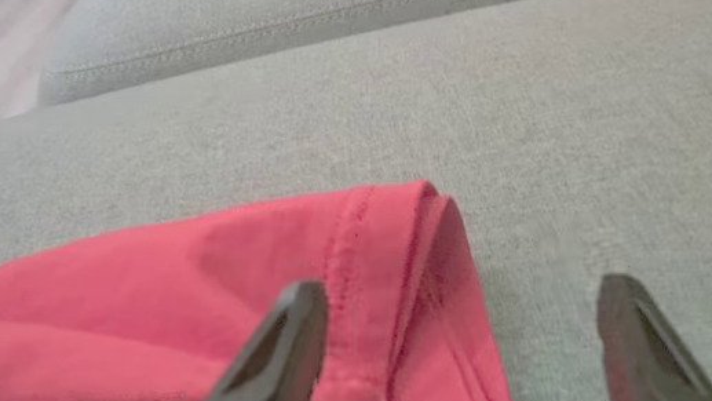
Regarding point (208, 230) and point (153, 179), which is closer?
point (208, 230)

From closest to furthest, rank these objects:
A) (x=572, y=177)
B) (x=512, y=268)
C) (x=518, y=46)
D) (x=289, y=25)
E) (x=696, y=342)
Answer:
(x=696, y=342)
(x=512, y=268)
(x=572, y=177)
(x=518, y=46)
(x=289, y=25)

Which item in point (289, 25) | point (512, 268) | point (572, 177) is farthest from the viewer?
point (289, 25)

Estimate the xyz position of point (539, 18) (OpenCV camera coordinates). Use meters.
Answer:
(0.089, -0.088, 0.324)

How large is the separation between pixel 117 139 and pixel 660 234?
230 mm

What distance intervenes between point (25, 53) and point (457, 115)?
1671mm

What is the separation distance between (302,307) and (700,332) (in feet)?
0.333

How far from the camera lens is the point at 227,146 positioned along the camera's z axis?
0.277 meters

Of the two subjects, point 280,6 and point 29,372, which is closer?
point 29,372

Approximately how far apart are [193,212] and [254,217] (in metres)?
0.082

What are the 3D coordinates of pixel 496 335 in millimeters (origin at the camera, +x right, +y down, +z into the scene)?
(35, 33, 163)

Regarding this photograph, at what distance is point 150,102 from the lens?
1.130 feet

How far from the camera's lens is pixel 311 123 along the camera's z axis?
276mm

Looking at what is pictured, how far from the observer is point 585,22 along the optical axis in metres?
0.306

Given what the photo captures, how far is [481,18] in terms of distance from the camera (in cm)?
34.7

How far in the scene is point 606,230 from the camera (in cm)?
18.2

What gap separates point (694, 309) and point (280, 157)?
15.6 centimetres

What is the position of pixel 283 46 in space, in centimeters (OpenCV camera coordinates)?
(-5.2, -11.4, 52.6)

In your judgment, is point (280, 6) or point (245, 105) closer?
point (245, 105)

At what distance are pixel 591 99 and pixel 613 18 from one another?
8.3cm

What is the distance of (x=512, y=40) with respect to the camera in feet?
0.992

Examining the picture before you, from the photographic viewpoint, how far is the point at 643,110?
0.739ft

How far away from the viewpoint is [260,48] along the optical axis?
1.730ft
